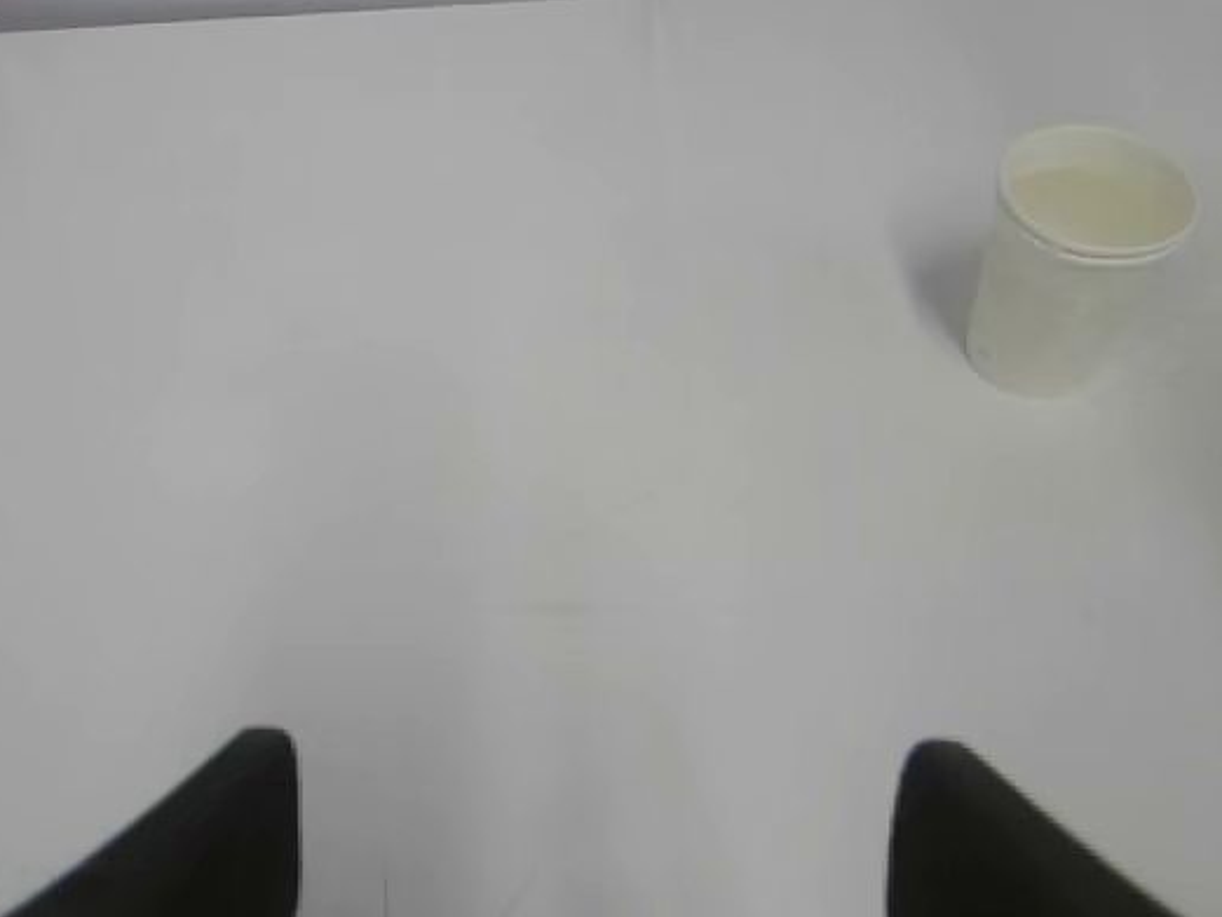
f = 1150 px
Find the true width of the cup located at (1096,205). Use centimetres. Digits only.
6
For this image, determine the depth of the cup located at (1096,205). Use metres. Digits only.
0.42
